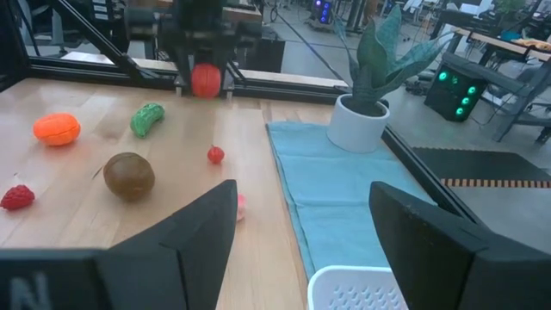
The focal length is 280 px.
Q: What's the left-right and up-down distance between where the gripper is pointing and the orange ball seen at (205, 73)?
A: 10.2 cm left, then 2.4 cm up
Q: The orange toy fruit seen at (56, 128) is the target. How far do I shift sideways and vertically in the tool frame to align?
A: 30.8 cm left, then 4.6 cm down
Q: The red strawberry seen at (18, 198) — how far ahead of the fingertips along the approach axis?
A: 16.2 cm
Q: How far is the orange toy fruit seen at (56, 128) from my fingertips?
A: 41.2 cm
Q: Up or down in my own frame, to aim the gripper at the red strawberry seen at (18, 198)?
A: down
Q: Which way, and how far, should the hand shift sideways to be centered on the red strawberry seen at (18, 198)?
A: 28.2 cm left
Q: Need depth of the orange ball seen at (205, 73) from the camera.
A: 36.6 cm
